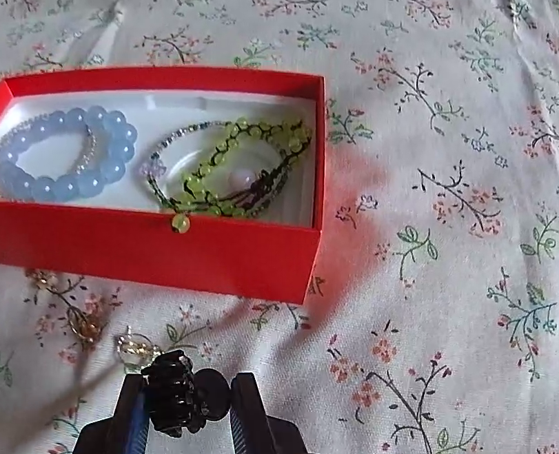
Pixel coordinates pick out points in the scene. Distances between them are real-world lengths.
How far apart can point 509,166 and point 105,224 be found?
233mm

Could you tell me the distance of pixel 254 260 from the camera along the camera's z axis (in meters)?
0.162

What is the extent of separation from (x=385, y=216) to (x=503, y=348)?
8.8 centimetres

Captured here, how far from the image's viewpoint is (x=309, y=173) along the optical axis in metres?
0.176

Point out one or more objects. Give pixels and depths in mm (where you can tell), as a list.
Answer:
- blue bead bracelet (67, 155)
- green bead bracelet (238, 165)
- black hair clip (180, 393): 115 mm

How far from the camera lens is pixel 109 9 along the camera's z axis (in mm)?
323

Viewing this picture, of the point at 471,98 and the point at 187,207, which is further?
the point at 471,98

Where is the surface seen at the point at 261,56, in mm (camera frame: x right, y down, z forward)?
(-8, -119, 279)

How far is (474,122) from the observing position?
10.08 inches

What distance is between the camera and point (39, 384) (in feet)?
0.526

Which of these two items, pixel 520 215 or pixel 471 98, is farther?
pixel 471 98

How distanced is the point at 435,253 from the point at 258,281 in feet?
0.297

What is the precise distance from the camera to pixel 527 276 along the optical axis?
7.80 inches

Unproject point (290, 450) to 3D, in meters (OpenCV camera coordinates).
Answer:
(0.004, 0.046, 0.080)

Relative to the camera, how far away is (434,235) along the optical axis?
0.206m

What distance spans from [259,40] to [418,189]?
156 mm

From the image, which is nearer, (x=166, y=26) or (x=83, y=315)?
(x=83, y=315)

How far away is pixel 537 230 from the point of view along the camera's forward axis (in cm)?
21.3
